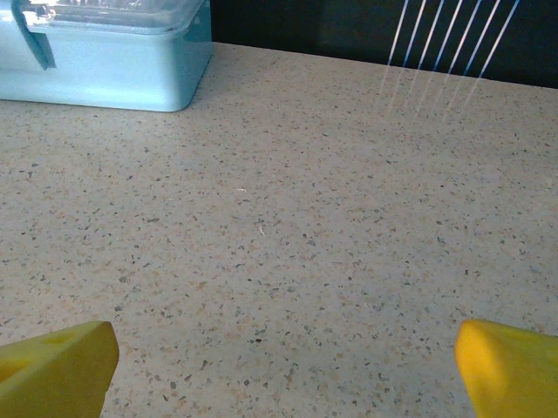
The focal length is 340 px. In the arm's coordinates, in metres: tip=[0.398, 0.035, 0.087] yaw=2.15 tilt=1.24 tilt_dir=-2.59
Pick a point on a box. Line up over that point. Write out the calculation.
Box: pixel (126, 54)
Where the gripper would land: (271, 414)
Offset right in the picture ≈ -0.117 m
Offset up in the picture ≈ 0.225 m
Picture right, in the arm's axes = (cos(yaw), sin(yaw)) = (cos(2.15), sin(2.15)) = (-0.547, 0.837)
Picture up, in the arm's axes = (-sin(yaw), cos(yaw)) = (-0.837, -0.547)
Move = offset right × picture right + offset up × picture up = -0.117 × (-0.547, 0.837) + 0.225 × (-0.837, -0.547) = (-0.124, -0.221) m
Target = tip + move = (0.398, 0.035) + (-0.124, -0.221) = (0.274, -0.186) m
Distance to move = √((-0.124)² + (-0.221)²) = 0.253 m
Lined up already (within 0.02 m)? 0.253 ≥ 0.02, so no
